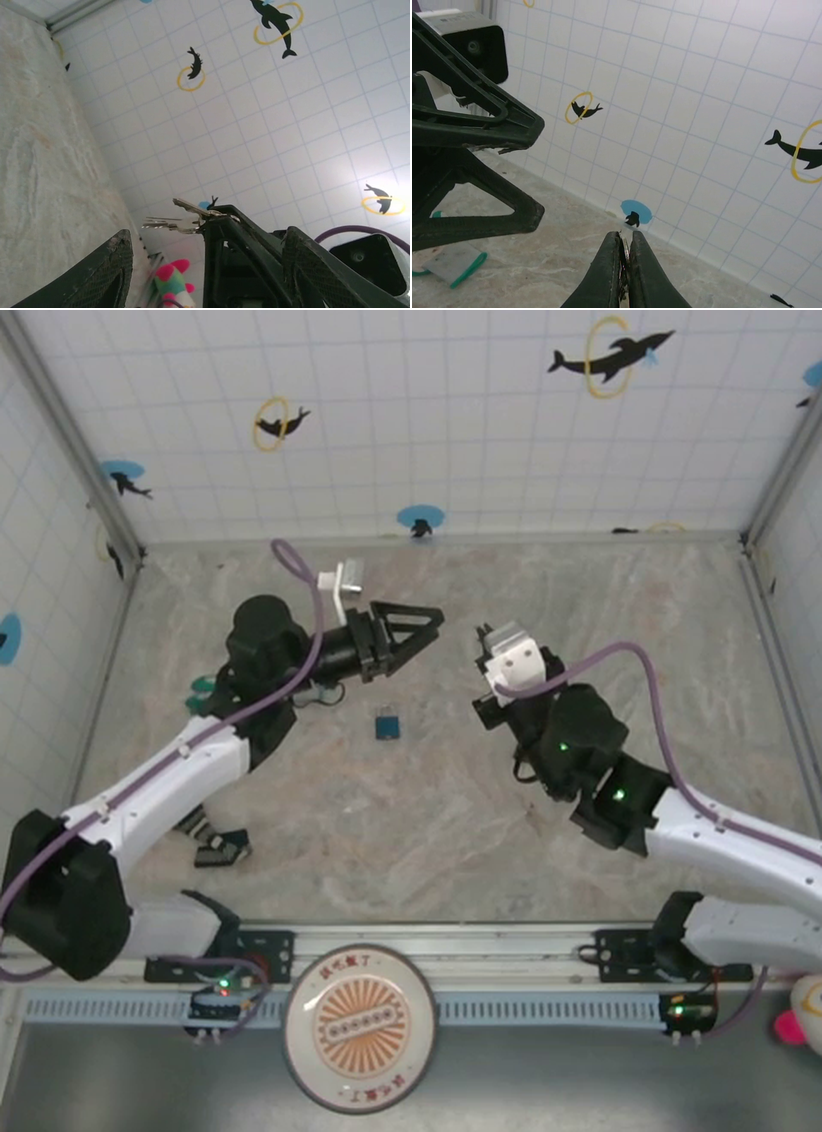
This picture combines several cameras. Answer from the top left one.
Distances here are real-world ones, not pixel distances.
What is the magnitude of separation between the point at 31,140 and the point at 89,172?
0.509 feet

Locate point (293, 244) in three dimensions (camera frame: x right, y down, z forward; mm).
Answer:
(30, 30, 85)

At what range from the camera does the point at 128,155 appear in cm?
74.8

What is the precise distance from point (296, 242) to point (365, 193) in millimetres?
754

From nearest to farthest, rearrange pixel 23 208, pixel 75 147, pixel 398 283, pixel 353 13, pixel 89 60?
pixel 398 283
pixel 23 208
pixel 75 147
pixel 353 13
pixel 89 60

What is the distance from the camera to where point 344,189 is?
70.3 centimetres

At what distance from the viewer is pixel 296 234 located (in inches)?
3.28

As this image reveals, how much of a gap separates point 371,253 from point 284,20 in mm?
655

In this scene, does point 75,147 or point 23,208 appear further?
point 75,147

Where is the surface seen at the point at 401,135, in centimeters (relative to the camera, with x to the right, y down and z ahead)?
(53.1, -5.4, 66.7)

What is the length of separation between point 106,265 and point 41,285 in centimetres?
41.2

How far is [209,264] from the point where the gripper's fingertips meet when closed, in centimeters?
6.7

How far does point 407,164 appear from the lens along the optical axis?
677 mm

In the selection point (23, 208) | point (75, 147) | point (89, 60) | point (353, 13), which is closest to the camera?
point (23, 208)

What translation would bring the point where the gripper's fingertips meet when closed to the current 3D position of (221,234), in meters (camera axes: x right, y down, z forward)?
(0.008, 0.011, 0.045)

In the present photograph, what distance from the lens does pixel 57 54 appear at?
64.6cm

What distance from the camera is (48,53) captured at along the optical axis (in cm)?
61.3

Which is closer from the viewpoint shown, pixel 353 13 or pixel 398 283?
pixel 398 283

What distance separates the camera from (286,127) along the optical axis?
69.3cm

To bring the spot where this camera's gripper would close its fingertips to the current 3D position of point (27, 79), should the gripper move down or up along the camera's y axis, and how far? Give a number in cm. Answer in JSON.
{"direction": "up", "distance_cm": 18.8}

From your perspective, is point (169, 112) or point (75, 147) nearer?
point (75, 147)

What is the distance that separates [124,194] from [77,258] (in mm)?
307

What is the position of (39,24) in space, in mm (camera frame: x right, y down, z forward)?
(-423, -336, 637)

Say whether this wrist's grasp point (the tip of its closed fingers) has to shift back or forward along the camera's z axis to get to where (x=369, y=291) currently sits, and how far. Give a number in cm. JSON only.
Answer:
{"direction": "back", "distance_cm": 4.1}

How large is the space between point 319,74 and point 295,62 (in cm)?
7.1

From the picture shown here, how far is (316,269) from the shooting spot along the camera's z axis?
0.224 ft

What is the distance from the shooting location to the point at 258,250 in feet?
0.467
